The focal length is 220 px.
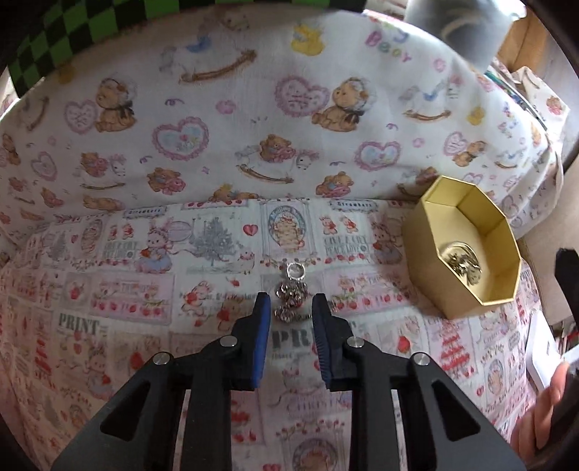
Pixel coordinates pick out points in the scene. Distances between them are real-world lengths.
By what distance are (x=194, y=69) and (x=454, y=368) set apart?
0.842ft

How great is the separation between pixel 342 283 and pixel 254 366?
0.094 m

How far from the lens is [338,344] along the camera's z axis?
77mm

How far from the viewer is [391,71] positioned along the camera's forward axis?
84 mm

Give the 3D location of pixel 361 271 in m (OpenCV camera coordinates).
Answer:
(0.052, 0.021, 0.151)

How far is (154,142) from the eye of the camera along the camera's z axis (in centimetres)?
11.0

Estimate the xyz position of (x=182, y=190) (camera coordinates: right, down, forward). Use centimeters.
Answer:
(-7.9, -3.9, 15.2)

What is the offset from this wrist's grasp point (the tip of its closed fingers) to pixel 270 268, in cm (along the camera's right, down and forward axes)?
(-1.1, -1.7, 1.7)

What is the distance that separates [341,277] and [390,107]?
4.57 inches

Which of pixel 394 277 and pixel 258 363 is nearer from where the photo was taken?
pixel 258 363

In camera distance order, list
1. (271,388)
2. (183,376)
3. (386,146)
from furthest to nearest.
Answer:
(386,146), (271,388), (183,376)

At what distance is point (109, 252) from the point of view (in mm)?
133

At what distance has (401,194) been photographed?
183 millimetres

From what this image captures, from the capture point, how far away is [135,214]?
152mm

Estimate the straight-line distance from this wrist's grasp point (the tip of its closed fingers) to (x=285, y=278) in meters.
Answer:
0.018

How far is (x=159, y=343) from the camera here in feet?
0.365

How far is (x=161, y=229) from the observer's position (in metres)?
0.149

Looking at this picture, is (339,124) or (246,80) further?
(339,124)

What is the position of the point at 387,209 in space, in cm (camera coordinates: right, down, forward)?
(8.8, -2.9, 18.2)

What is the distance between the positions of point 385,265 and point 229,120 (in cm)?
14.5

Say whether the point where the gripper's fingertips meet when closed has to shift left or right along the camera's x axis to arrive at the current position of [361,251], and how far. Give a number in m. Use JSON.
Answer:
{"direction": "right", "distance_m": 0.055}

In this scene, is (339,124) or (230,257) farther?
(230,257)

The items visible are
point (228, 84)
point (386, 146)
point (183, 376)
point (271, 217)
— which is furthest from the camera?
point (271, 217)

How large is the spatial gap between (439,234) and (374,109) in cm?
13.2

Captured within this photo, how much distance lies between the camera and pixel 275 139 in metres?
0.126

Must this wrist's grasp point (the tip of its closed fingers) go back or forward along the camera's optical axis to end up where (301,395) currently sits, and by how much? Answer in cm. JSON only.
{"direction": "back", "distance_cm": 2.2}

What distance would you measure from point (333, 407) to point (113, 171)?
21.4 cm
